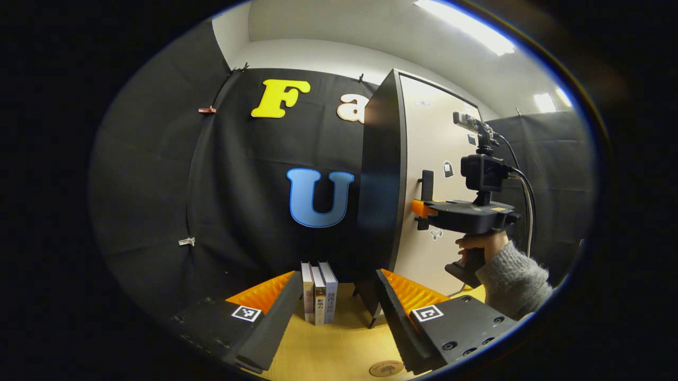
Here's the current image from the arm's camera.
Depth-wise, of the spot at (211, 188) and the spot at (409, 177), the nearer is the spot at (409, 177).
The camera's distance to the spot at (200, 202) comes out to 62.6 cm.
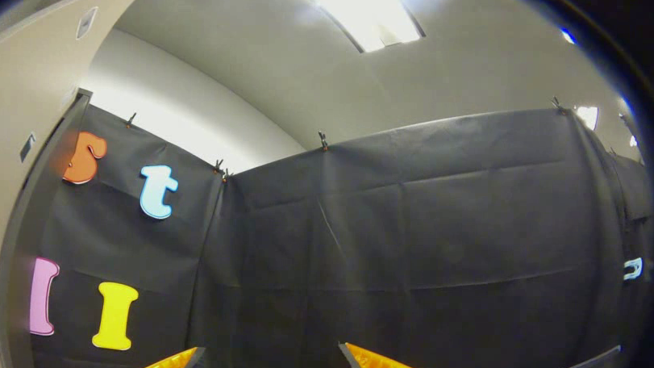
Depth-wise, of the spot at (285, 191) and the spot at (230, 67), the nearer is the spot at (285, 191).
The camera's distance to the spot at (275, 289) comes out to 80.6 cm.
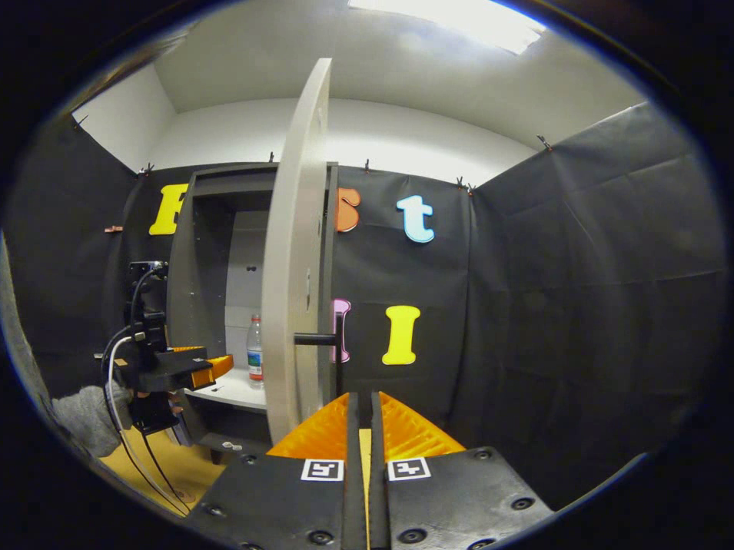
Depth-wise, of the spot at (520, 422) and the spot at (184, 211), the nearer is the spot at (184, 211).
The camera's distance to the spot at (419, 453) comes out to 6.7 cm.
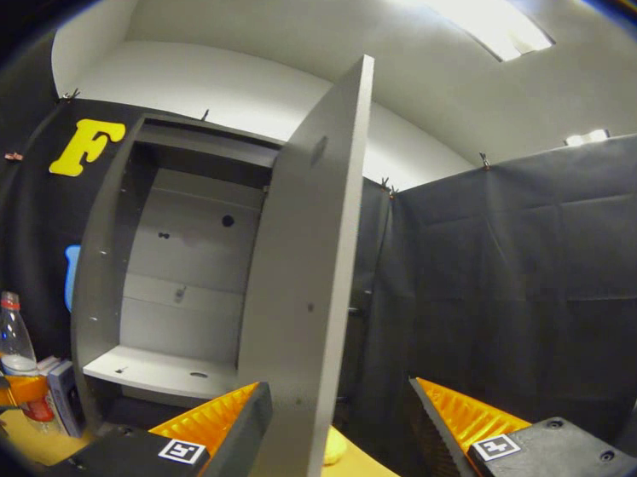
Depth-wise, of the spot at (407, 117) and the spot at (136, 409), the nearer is the spot at (136, 409).
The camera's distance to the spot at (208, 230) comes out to 75.8 cm.
